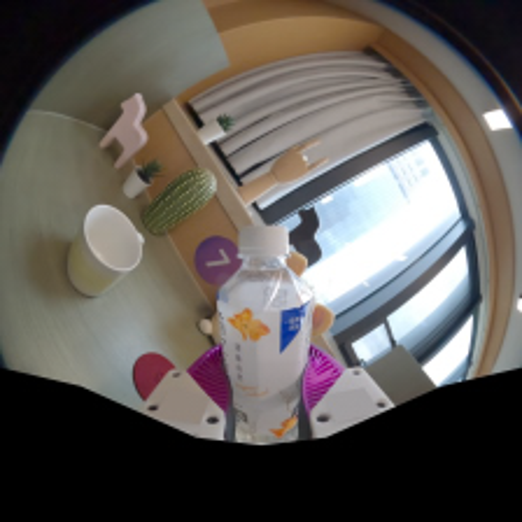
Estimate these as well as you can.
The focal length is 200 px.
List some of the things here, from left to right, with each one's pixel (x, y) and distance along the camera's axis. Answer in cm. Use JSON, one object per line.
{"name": "white mug", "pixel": [106, 248], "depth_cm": 22.1}
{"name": "pink animal figurine", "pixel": [129, 131], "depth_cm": 31.7}
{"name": "small potted plant", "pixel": [140, 178], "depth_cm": 36.6}
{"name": "red coaster", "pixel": [152, 367], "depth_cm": 22.6}
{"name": "green cactus", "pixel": [187, 194], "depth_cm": 36.7}
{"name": "purple round sign", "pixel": [217, 257], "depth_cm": 47.1}
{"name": "small potted plant", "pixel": [220, 127], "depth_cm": 43.1}
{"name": "green cactus", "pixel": [224, 122], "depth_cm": 43.2}
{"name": "wooden hand figurine", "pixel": [292, 166], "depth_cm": 51.3}
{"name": "black cat figurine", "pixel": [304, 241], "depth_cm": 51.0}
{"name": "wooden hand figurine", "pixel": [322, 318], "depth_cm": 39.8}

